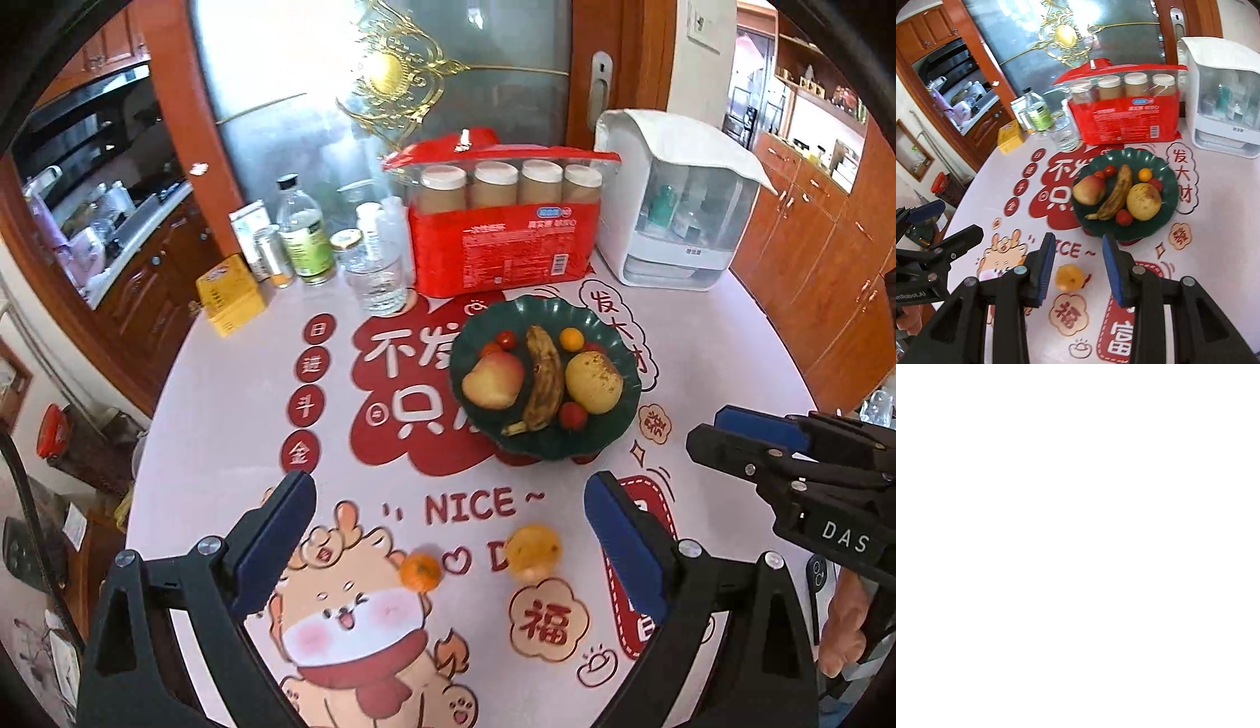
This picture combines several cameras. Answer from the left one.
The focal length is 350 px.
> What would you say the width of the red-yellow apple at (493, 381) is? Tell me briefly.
I'd say 5.7 cm.
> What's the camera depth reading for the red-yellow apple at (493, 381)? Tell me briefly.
I'd say 35.2 cm.
